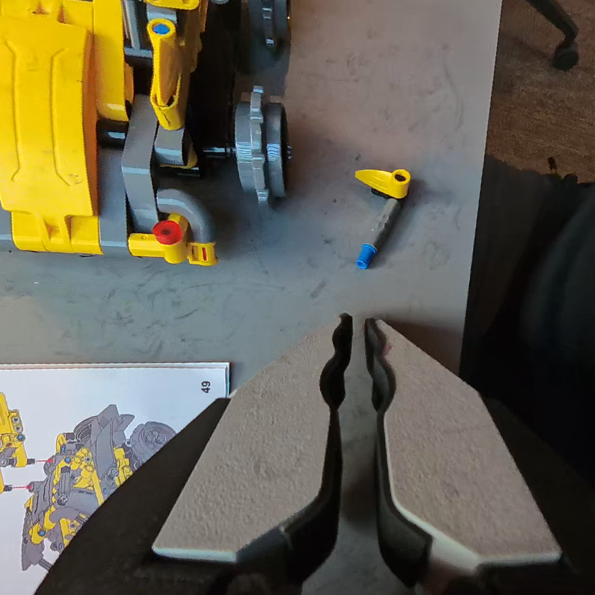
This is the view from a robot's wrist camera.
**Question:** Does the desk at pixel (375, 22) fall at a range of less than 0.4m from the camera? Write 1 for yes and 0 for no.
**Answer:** 1

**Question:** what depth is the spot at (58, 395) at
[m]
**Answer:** Approx. 0.148m

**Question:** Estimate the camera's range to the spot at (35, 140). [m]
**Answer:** Approx. 0.136m

